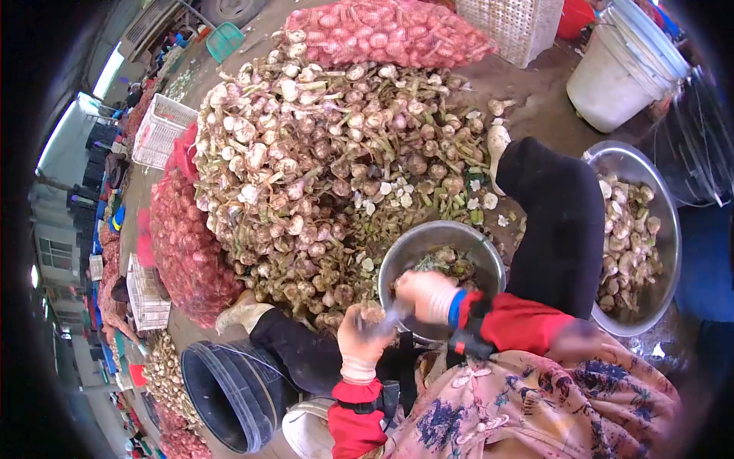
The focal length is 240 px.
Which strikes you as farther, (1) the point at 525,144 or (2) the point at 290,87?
(2) the point at 290,87

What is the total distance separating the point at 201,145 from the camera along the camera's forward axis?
49.5cm

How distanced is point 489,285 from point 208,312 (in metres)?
0.997

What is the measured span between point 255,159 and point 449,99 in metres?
0.678

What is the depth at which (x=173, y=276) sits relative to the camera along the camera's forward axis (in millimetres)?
612

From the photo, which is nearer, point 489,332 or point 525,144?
point 489,332

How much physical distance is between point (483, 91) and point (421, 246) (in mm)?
641

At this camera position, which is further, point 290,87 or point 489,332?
point 290,87

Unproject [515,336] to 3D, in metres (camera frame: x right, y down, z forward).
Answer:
(0.175, 0.138, 0.272)

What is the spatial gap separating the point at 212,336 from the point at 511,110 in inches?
71.26

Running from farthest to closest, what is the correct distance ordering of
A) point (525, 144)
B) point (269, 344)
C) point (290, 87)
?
point (269, 344), point (290, 87), point (525, 144)

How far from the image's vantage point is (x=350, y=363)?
1.107ft

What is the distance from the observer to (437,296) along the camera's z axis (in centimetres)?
38.7

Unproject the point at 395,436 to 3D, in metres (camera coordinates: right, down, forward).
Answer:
(0.008, 0.253, 0.221)

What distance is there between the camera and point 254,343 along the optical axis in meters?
0.600

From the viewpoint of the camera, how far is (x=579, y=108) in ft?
1.914

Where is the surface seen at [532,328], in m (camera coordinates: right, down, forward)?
(0.195, 0.126, 0.263)

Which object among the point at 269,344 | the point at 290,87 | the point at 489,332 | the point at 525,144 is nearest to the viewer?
the point at 489,332

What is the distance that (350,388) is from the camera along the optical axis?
1.039ft

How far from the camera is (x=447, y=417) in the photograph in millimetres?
219

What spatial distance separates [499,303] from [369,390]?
24.6 centimetres

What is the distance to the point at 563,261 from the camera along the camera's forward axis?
259 millimetres

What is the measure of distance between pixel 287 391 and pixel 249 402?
173mm
